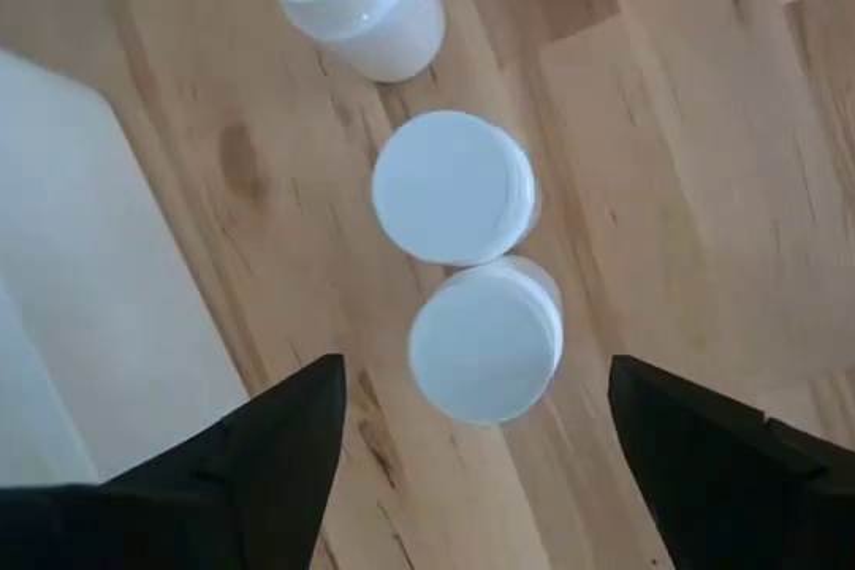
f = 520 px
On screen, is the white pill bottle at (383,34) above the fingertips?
yes
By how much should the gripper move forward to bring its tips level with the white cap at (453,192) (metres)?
0.025
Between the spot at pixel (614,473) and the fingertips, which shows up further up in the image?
the fingertips
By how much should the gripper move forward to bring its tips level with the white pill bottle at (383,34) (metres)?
0.066
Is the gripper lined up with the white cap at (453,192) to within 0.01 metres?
no
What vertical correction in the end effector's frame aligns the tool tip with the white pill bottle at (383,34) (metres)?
up 0.072
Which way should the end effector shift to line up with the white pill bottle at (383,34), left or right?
left
